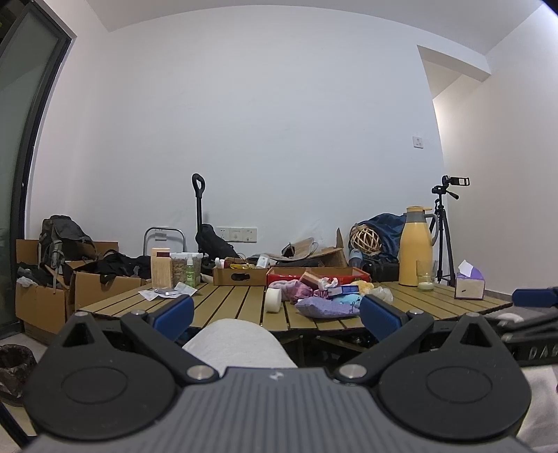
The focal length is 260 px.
the slatted wooden table at (226, 300) range from camera (centimetres)	75.2
depth of the cardboard tray at (238, 275) (centimetres)	98.3
